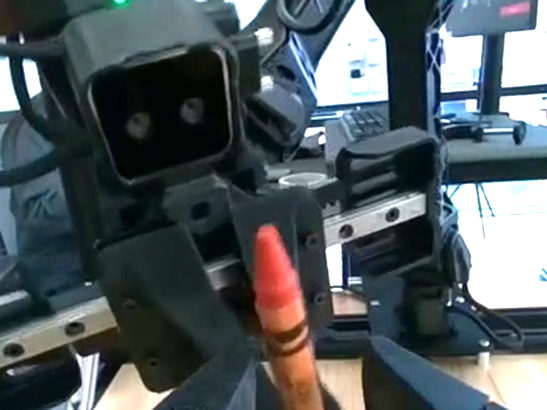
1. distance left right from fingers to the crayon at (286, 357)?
Looks like 0.3 in to the left.
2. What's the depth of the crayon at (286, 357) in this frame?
Looks like 3.9 in.
